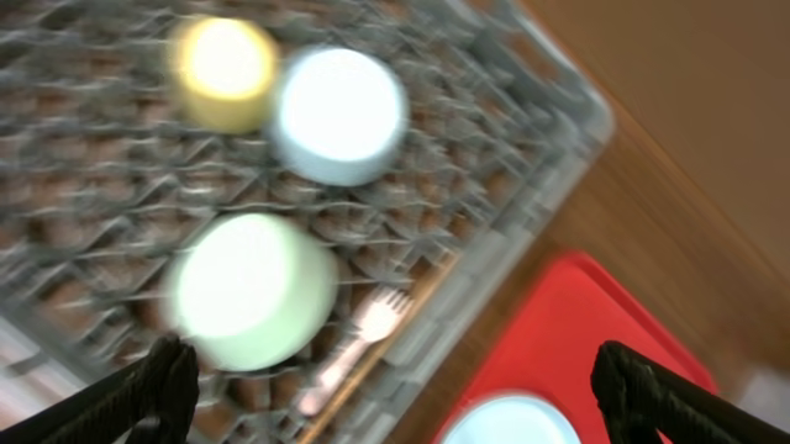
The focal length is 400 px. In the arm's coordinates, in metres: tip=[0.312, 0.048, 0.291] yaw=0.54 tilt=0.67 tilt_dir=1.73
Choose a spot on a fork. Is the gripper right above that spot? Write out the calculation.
Fork: pixel (383, 310)
Spot straight below the gripper: (315, 311)
Error right in the image ≈ 0.061 m
Error up in the image ≈ -0.002 m
Image right, in the arm's axes = (cos(yaw), sin(yaw)) = (cos(0.54), sin(0.54)) = (0.858, 0.514)
Image up, in the arm's axes = (-sin(yaw), cos(yaw)) = (-0.514, 0.858)
Move = error right * image right + error up * image up = 0.061 * (0.858, 0.514) + (-0.002) * (-0.514, 0.858) = (0.053, 0.030) m
Target = tip + move = (0.312, 0.048) + (0.053, 0.030) = (0.365, 0.078) m
Length of the move = sqrt(0.053^2 + 0.030^2) = 0.061 m
Lined up (within 0.02 m)? 0.061 >= 0.02, so no
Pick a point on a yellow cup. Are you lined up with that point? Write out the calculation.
Yellow cup: pixel (224, 54)
Spot straight below the gripper: (315, 311)
Error right in the image ≈ -0.070 m
Error up in the image ≈ 0.174 m
Image right, in the arm's axes = (cos(yaw), sin(yaw)) = (cos(0.54), sin(0.54)) = (0.858, 0.514)
Image up, in the arm's axes = (-sin(yaw), cos(yaw)) = (-0.514, 0.858)
Move = error right * image right + error up * image up = -0.070 * (0.858, 0.514) + 0.174 * (-0.514, 0.858) = (-0.149, 0.113) m
Target = tip + move = (0.312, 0.048) + (-0.149, 0.113) = (0.163, 0.161) m
Length of the move = sqrt((-0.149)^2 + 0.113^2) = 0.187 m
Lined up (within 0.02 m)? 0.187 >= 0.02, so no
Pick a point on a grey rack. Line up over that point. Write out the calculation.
Grey rack: pixel (121, 178)
Spot straight below the gripper: (315, 311)
Error right in the image ≈ -0.166 m
Error up in the image ≈ 0.112 m
Image right, in the arm's axes = (cos(yaw), sin(yaw)) = (cos(0.54), sin(0.54)) = (0.858, 0.514)
Image up, in the arm's axes = (-sin(yaw), cos(yaw)) = (-0.514, 0.858)
Move = error right * image right + error up * image up = -0.166 * (0.858, 0.514) + 0.112 * (-0.514, 0.858) = (-0.200, 0.011) m
Target = tip + move = (0.312, 0.048) + (-0.200, 0.011) = (0.112, 0.059) m
Length of the move = sqrt((-0.200)^2 + 0.011^2) = 0.200 m
Lined up to begin with (within 0.02 m)? 0.200 >= 0.02, so no
